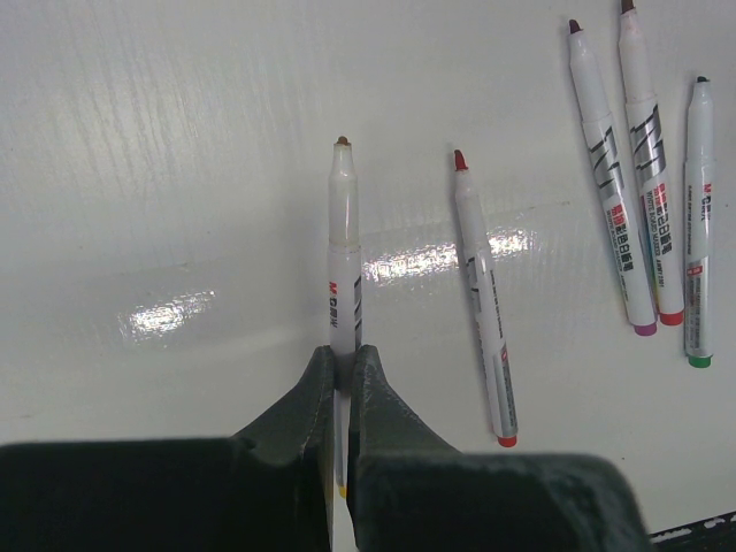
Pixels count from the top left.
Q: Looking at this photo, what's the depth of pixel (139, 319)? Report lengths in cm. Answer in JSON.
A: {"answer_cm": 15.7}
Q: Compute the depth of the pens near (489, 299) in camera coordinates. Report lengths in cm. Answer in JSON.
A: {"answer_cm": 17.2}
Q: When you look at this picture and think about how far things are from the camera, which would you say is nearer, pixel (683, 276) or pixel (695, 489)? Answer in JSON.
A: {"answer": "pixel (683, 276)"}
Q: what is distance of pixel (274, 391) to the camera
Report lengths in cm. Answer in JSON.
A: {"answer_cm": 17.8}
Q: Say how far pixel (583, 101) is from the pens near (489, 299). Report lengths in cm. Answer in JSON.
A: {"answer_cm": 7.7}
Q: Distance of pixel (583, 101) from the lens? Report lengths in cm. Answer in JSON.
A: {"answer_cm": 15.3}
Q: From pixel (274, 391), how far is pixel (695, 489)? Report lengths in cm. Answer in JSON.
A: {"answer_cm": 24.8}
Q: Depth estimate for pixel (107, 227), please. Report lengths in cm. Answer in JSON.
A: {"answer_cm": 14.3}
